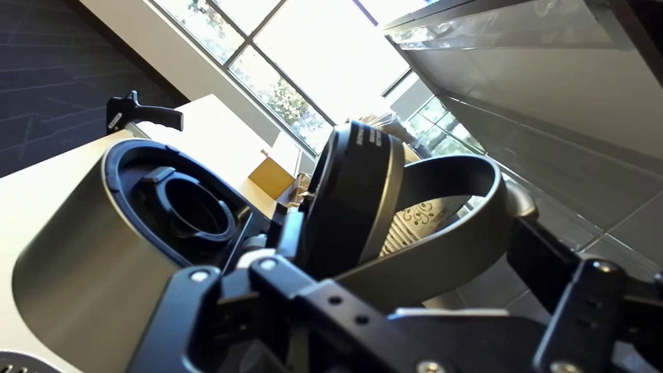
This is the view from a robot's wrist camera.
<question>So how far away from us is the black lid at <344, 202> in this picture? I need it in mm. Reply in plain English.</question>
<answer>Roughly 193 millimetres.</answer>
<question>So how far away from us is point <101, 243> in this picture? I need it in mm. Reply in plain English.</question>
<answer>Roughly 188 millimetres.</answer>
<question>So how far away from us is point <170, 85> in this picture? I need it in mm. Reply in plain English.</question>
<answer>Roughly 3701 millimetres.</answer>
<question>So how far away from us is point <644, 189> in this picture? I need it in mm. Reply in plain English.</question>
<answer>Roughly 508 millimetres.</answer>
<question>So how far away from us is point <176, 135> in this picture? I need it in mm. Reply in plain English.</question>
<answer>Roughly 924 millimetres.</answer>
<question>So how far away from us is point <148, 181> in this picture? I need it in mm. Reply in plain English.</question>
<answer>Roughly 222 millimetres.</answer>
<question>Estimate how far from the lens point <301, 278> is. I need it in mm. Reply in plain English.</question>
<answer>Depth: 108 millimetres.</answer>
